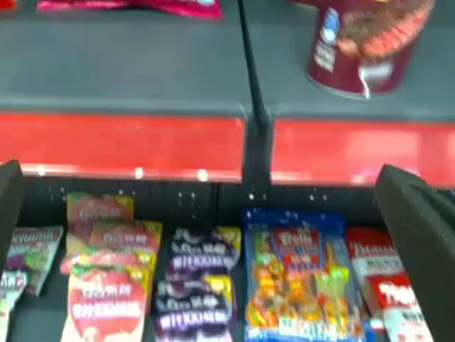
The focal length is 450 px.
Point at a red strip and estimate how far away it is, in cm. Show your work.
Pixel: (331, 154)
Edges: (442, 186), (444, 124)
Size in pixels = sqrt((444 - 442)^2 + (186 - 124)^2) = 62 px
Actual size ≈ 3.7 cm
Distance from the camera = focal length * actual size / size in pixels = 450 * 3.7 / 62 = 26.9 cm
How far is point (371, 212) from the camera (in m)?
0.742
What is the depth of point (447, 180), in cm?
27.1
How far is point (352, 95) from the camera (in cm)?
28.7
